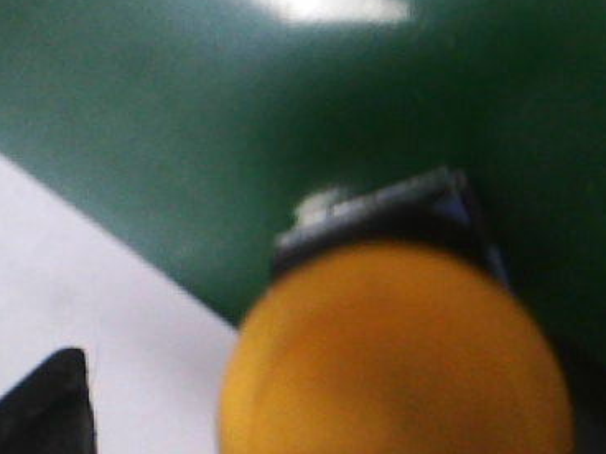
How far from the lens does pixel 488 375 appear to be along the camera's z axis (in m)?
0.08

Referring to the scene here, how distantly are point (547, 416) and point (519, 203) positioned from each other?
0.07m

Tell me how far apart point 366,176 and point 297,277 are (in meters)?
0.06

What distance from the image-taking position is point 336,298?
0.288ft

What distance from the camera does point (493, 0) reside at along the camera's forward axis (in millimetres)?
147

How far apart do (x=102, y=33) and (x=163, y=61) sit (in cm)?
1.3

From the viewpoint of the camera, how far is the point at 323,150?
0.15m

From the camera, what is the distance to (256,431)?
0.277 feet

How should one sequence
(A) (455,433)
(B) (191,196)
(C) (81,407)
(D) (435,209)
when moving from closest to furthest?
(A) (455,433), (C) (81,407), (D) (435,209), (B) (191,196)

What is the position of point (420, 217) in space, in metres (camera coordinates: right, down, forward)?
(0.020, -0.002, 0.134)

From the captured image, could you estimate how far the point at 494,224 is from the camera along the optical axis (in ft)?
0.51

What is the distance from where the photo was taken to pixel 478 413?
82 mm

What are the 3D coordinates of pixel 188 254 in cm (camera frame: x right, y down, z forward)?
(-2.3, 0.5, 16.2)

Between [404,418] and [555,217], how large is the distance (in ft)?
0.27

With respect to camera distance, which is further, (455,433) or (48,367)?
(48,367)

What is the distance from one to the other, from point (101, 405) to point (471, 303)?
0.18 meters

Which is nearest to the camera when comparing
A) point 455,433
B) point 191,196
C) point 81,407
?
point 455,433

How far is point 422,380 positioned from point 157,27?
9.8 cm

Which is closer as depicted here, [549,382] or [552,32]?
[549,382]

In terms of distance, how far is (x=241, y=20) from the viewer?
6.00 inches

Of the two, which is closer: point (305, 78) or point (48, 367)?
point (48, 367)

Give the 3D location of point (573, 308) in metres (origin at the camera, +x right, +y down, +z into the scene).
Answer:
(0.052, 0.015, 0.156)

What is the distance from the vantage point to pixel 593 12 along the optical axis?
0.476 ft
